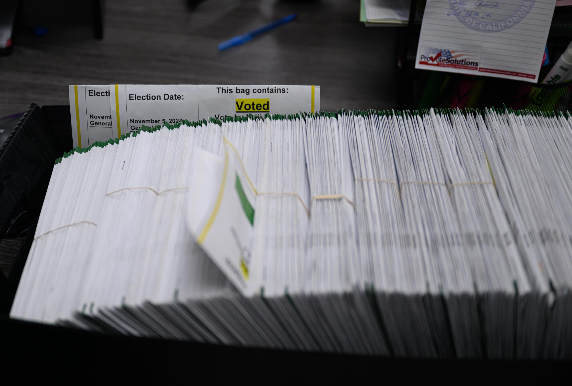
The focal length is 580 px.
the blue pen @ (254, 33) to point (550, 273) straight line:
74.4 cm.
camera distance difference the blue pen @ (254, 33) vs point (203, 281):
65.3 cm.
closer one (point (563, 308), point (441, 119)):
Point (563, 308).
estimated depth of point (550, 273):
29.8 cm.
